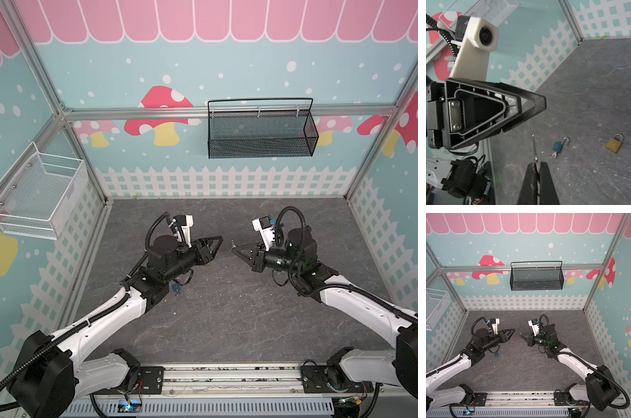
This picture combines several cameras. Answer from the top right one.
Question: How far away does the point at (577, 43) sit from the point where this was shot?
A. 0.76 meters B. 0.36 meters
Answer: A

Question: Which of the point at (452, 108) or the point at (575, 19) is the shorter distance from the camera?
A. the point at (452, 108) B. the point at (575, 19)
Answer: A

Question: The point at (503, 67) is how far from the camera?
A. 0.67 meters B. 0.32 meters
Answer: A

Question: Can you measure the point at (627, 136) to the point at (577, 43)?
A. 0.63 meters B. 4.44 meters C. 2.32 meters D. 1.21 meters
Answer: A

